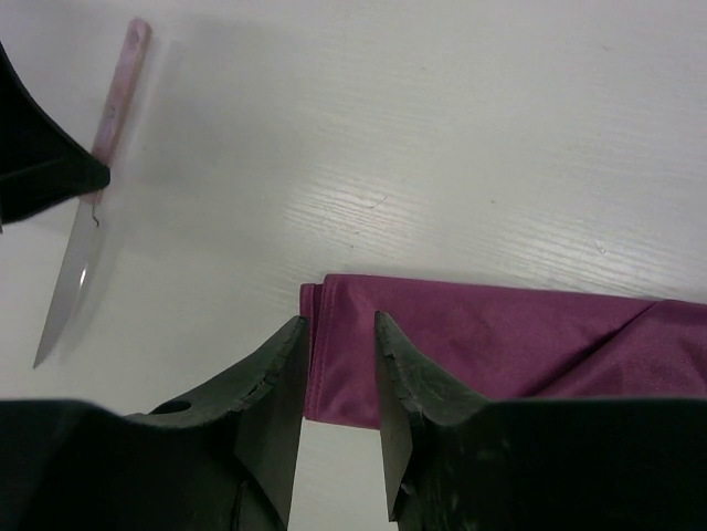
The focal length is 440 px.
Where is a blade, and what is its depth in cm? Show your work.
Location: (84, 232)
Edge pixels: (51, 351), (93, 205)
Apparent size = √((93 - 51)² + (351 - 205)²) = 152 px
Actual size ≈ 10.7 cm
Depth = focal length · actual size / apparent size = 440 · 10.7 / 152 = 31.0 cm
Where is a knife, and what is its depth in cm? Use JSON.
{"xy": [80, 257], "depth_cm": 29.5}
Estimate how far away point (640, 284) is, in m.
0.228
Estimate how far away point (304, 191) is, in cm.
26.3
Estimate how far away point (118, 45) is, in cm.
28.5
